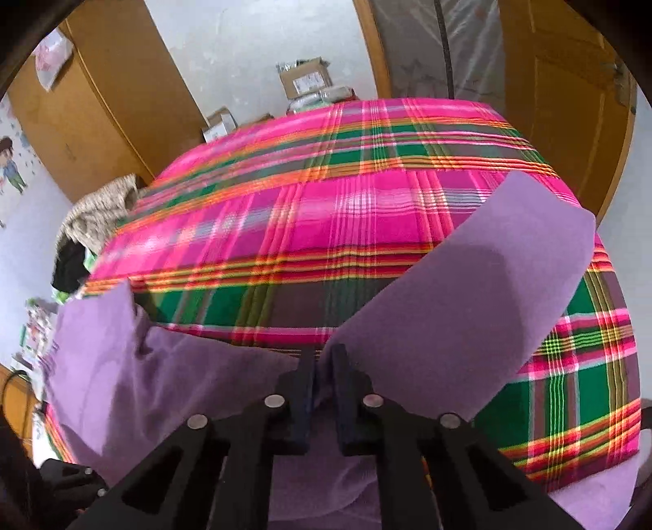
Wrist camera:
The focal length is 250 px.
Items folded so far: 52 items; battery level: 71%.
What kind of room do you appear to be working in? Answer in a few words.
A bedroom.

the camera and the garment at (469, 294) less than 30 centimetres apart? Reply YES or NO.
YES

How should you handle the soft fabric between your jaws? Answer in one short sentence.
Grip it gently and move it slowly so it doesn't snag or bunch up.

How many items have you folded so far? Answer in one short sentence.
I have folded 52 items so far.

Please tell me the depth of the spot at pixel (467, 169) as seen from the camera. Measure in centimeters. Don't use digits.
twenty-one centimetres

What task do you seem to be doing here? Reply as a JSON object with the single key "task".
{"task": "handling or folding a piece of cloth on a bed"}

